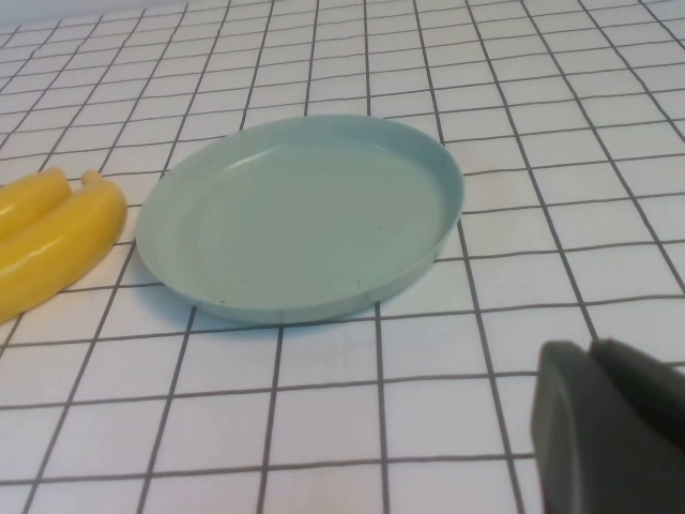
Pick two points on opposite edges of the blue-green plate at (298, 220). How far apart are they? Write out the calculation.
True size ≈ 18.6 cm
Edge pixels: (139, 250), (462, 189)
Size in the image = √((462 − 139)² + (250 − 189)²) = 329 px
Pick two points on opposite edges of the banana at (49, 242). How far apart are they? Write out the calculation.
True size ≈ 4.0 cm
Edge pixels: (33, 223), (78, 278)
Size in the image = √((78 − 33)² + (278 − 223)²) = 71 px
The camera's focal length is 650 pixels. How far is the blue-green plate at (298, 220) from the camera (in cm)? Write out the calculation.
Distance = focal length × true size / size in the image = 650 × 18.6 / 329 = 36.7 cm
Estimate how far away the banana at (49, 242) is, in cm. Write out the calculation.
Distance = focal length × true size / size in the image = 650 × 4.0 / 71 = 36.6 cm
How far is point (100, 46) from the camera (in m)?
0.660
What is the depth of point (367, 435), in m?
0.272
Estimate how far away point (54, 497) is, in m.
0.271
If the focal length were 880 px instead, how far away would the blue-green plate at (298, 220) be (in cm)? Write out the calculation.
Distance = focal length × true size / size in the image = 880 × 18.6 / 329 = 49.8 cm
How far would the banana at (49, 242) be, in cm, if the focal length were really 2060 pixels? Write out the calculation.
Distance = focal length × true size / size in the image = 2060 × 4.0 / 71 = 116.1 cm
